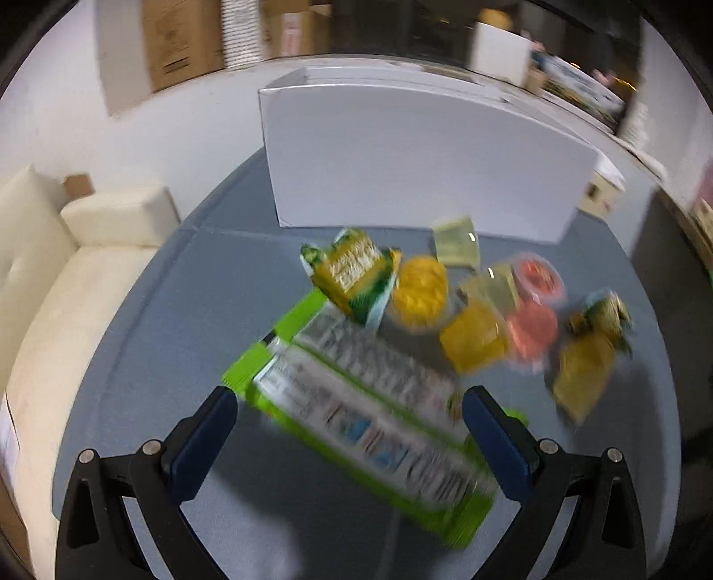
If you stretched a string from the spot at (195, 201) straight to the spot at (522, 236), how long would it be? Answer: ~697 mm
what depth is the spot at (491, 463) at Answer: That's 75 mm.
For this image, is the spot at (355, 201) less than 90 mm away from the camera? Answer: no
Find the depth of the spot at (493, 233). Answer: The depth is 218 mm.
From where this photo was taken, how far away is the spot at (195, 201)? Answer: Looks like 579 mm.
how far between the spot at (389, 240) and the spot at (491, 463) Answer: Around 173 mm, point to point.
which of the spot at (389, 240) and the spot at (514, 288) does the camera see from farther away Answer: It's the spot at (389, 240).
